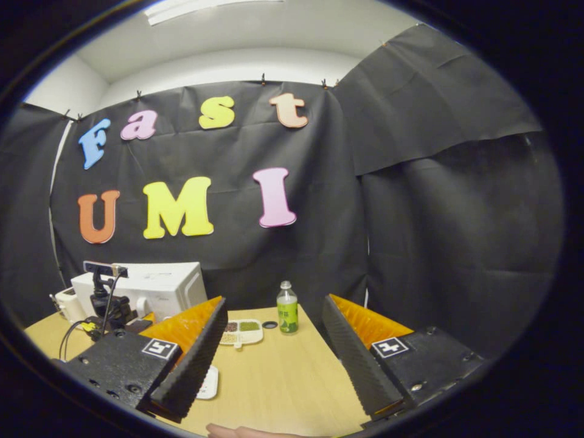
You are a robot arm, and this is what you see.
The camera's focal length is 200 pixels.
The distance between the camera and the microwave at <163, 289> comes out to 38.8 centimetres.
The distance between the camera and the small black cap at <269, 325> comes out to 62.0 centimetres.
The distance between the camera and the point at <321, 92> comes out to 99.8 centimetres.
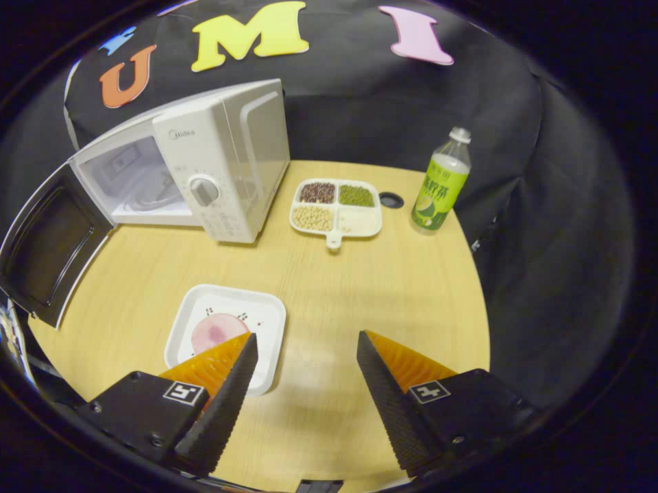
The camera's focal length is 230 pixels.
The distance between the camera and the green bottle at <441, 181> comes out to 29.6 centimetres.
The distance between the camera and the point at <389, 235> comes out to 39.8 centimetres.
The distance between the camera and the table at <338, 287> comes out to 31.6 centimetres.
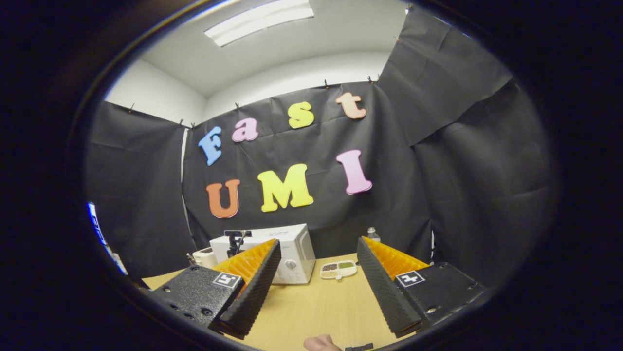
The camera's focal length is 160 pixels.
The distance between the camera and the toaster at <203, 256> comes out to 59.2 centimetres.
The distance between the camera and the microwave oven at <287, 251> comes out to 52.7 centimetres.
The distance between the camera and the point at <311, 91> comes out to 114.8 centimetres.
